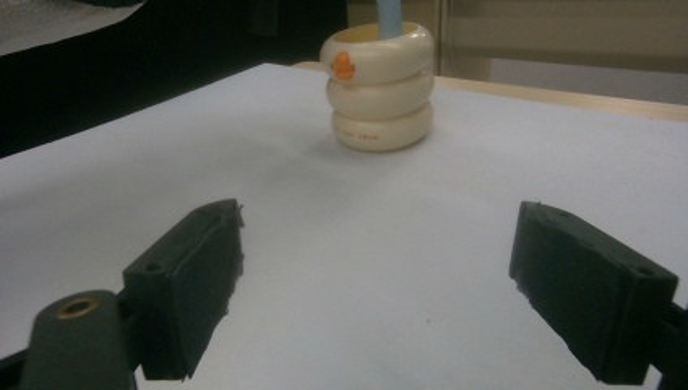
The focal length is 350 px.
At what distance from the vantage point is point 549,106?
374 millimetres

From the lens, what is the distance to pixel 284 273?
22.7cm

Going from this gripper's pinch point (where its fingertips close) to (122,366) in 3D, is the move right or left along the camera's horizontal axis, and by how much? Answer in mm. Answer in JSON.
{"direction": "left", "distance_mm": 39}

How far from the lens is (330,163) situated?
33.5 centimetres

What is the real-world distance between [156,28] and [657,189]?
77.5 centimetres

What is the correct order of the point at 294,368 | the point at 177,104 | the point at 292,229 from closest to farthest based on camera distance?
the point at 294,368, the point at 292,229, the point at 177,104

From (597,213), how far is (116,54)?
0.744 m

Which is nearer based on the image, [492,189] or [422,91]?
[492,189]

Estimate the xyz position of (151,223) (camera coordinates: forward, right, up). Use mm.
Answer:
(294, -160, -24)

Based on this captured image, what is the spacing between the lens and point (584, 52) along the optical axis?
138.9cm

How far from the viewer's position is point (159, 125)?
0.479 meters

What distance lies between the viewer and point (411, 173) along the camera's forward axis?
0.302 meters

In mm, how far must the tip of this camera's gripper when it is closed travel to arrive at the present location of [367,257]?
122

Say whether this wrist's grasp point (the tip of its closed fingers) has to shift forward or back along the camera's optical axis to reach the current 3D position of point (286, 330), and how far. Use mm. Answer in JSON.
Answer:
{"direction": "forward", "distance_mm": 80}

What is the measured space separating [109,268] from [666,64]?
174.0 cm

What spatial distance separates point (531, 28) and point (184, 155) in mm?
1581

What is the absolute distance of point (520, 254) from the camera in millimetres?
93

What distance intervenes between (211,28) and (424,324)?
2.541 feet

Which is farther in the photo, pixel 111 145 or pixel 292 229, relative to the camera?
pixel 111 145

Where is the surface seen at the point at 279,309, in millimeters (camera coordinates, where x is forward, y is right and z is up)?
(205, -37, -67)

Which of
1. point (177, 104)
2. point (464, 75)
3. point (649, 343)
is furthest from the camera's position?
point (464, 75)

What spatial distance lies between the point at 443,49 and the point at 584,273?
1.875m

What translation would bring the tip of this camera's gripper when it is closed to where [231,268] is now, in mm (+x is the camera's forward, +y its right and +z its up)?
(-27, -36, -11)

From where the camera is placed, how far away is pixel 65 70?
1.903 feet

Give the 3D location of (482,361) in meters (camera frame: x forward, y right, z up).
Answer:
(0.164, 0.065, -0.078)

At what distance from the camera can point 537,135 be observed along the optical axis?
0.328m

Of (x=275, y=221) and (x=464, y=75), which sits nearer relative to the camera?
(x=275, y=221)
